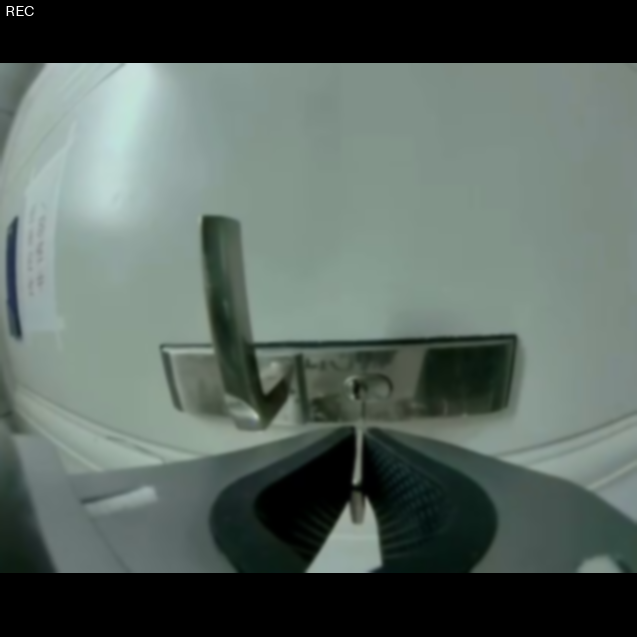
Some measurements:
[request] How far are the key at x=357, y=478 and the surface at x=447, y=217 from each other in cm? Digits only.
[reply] 17.3
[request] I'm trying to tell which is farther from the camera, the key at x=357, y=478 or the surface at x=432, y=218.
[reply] surface at x=432, y=218
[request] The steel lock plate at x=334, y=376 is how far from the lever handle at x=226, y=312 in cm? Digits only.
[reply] 8.3
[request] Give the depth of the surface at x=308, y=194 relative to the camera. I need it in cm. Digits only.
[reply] 15.5
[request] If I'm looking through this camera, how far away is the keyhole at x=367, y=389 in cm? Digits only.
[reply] 15.8
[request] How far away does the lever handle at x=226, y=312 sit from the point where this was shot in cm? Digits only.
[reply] 12.8
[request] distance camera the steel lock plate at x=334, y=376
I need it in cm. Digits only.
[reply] 16.1
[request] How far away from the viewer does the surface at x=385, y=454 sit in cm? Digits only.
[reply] 8.1
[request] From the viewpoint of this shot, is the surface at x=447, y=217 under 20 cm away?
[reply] yes
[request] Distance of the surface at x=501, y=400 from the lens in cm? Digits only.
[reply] 14.3
